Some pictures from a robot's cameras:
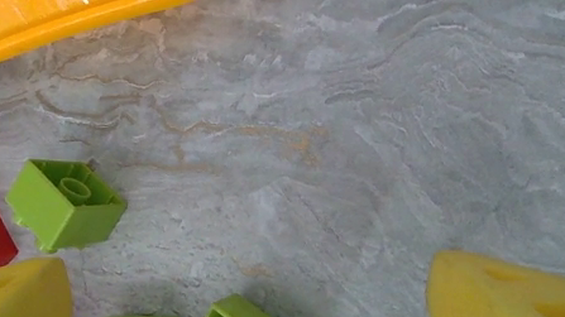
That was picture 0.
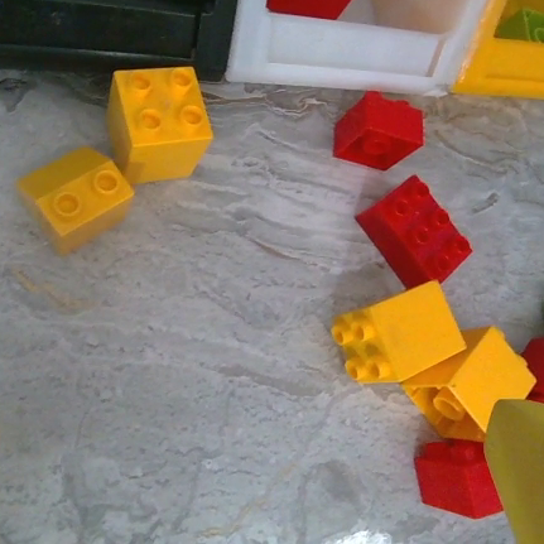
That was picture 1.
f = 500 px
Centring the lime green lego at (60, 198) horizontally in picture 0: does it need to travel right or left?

right

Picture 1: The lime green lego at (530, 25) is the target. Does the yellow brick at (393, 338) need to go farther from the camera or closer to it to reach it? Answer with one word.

farther

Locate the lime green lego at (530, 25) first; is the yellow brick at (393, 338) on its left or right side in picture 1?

left

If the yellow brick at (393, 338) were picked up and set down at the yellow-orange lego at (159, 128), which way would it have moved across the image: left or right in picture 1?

left

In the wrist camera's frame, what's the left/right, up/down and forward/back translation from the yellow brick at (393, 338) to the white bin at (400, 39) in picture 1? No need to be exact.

1 cm to the right, 13 cm up, 3 cm forward

